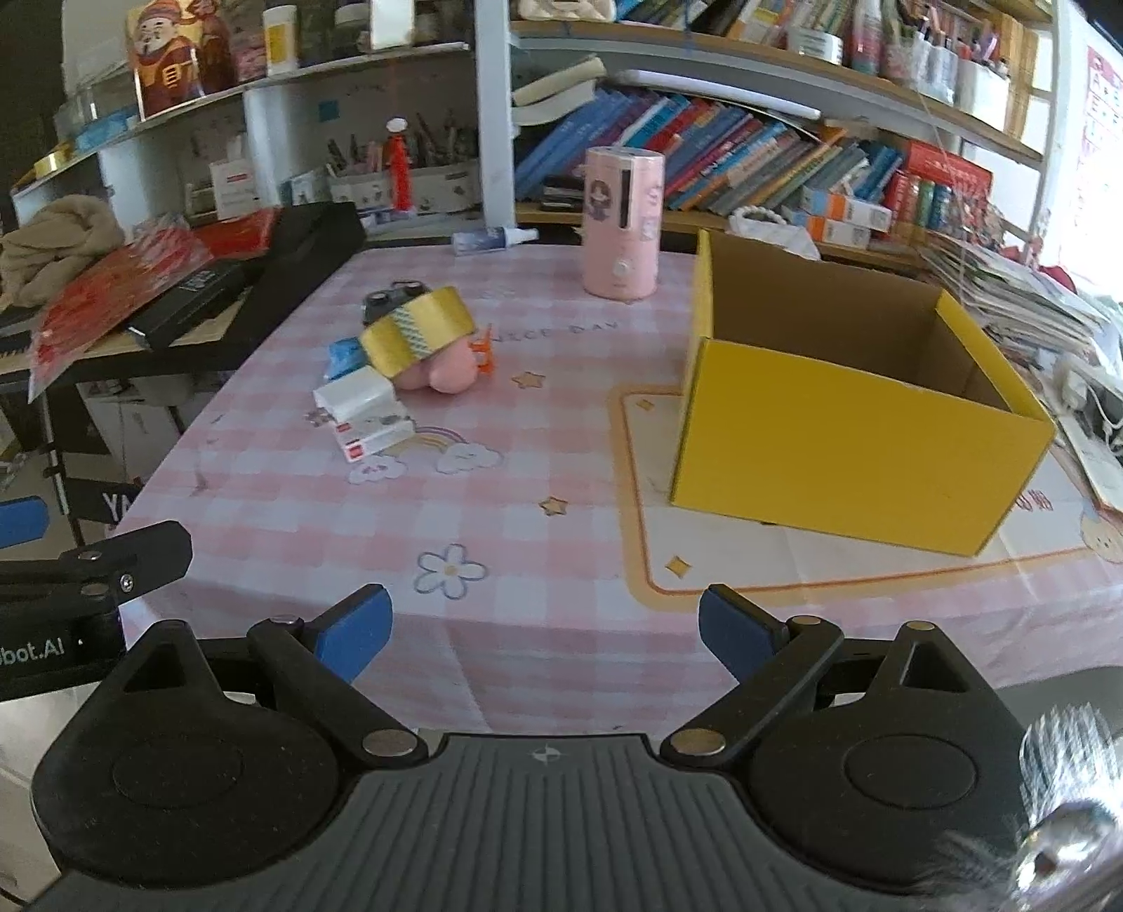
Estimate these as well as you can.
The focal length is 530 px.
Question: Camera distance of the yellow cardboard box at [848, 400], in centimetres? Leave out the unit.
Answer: 24

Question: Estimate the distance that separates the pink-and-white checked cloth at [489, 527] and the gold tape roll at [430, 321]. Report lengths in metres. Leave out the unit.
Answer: 0.16

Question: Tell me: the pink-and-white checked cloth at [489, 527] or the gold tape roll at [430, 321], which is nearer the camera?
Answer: pink-and-white checked cloth

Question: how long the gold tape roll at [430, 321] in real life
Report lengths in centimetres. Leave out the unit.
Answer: 9

